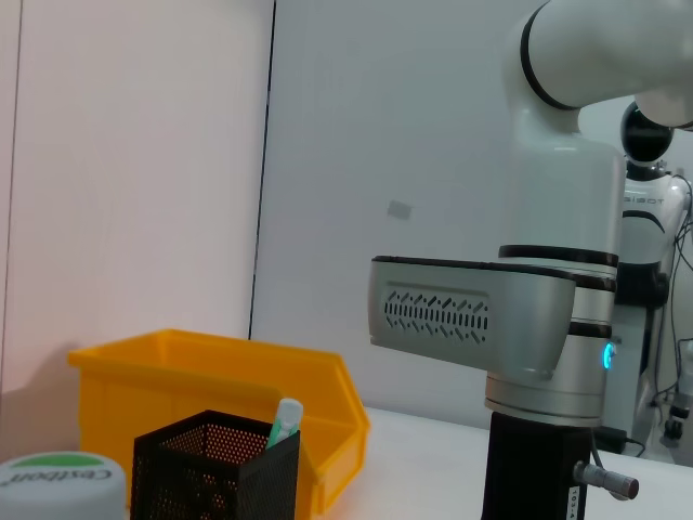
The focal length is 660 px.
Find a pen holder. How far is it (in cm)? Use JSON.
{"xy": [206, 466], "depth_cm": 35.6}
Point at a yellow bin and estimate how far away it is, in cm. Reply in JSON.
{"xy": [147, 381], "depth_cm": 50.3}
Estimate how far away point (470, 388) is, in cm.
83.9
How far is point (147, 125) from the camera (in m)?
0.686
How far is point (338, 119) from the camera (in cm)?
87.6
